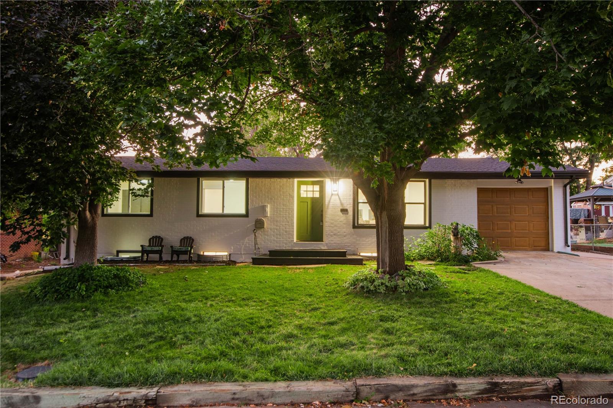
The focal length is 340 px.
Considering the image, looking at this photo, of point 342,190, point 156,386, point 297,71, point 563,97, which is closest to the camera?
point 156,386

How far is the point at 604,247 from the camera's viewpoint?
14.0 m

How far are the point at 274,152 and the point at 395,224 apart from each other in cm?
565

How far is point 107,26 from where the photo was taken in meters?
5.44

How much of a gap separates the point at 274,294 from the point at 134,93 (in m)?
4.09

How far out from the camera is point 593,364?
11.1 ft

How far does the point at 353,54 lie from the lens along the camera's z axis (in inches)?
238

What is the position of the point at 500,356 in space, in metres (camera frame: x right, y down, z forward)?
(2.05, 1.62, 3.57)

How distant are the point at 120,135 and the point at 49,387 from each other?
530cm

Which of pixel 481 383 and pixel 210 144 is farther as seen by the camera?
pixel 210 144

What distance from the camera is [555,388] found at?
316 cm

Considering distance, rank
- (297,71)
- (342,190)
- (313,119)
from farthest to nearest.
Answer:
(342,190), (313,119), (297,71)

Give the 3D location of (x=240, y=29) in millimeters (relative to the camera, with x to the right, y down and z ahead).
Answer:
(-982, -2614, 5039)

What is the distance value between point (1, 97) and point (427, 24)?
21.9 ft

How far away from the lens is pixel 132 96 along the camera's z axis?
4711 mm

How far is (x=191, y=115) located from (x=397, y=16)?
3.94 meters

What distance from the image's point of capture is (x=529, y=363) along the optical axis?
11.2 feet

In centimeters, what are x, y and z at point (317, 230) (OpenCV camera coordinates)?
(39, 95, 1216)

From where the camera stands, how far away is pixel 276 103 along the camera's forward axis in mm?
8320

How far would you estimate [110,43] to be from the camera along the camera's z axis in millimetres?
4469

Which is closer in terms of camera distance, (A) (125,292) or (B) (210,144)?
(B) (210,144)

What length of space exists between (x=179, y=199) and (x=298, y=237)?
4.40m
